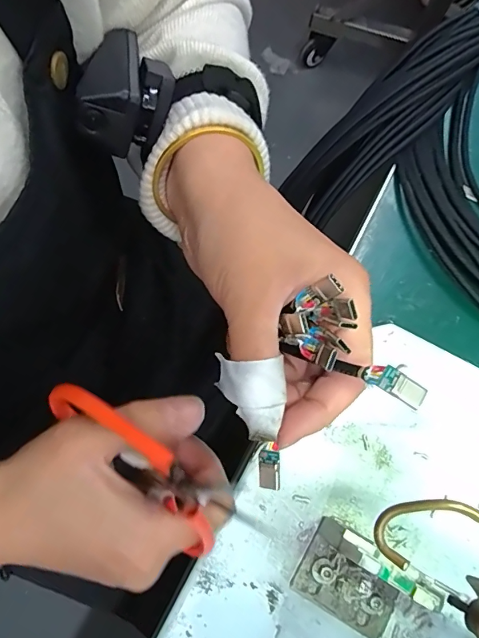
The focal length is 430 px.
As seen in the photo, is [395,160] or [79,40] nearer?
[79,40]

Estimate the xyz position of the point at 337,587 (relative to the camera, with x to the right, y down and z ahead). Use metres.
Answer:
(0.048, 0.134, 0.212)

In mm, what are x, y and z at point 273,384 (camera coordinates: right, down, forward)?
(12, 24, 158)

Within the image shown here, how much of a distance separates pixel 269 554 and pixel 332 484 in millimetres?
49

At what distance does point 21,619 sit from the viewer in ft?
3.014

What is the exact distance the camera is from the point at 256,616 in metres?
0.210

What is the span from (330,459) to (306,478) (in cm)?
1.7

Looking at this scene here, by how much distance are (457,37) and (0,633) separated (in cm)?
126.3

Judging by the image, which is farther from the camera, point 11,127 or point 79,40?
point 79,40

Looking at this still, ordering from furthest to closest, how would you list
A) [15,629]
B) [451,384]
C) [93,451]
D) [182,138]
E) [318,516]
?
[15,629], [451,384], [318,516], [182,138], [93,451]

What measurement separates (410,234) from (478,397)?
0.110 meters

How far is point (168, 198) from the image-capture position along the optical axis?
0.749ft

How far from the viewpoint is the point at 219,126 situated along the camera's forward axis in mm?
204

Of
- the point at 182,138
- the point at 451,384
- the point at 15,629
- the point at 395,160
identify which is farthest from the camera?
the point at 15,629

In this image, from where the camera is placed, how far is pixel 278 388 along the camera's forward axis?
159 mm

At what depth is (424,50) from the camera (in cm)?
31.0

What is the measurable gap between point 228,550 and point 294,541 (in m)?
0.035

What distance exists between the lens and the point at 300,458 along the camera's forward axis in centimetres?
23.3

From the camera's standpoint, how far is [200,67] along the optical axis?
0.752ft

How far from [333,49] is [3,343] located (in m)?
1.355

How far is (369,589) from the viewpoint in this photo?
212 mm

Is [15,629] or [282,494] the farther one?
[15,629]

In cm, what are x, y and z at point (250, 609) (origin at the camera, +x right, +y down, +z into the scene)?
(0.5, 14.7, 21.1)
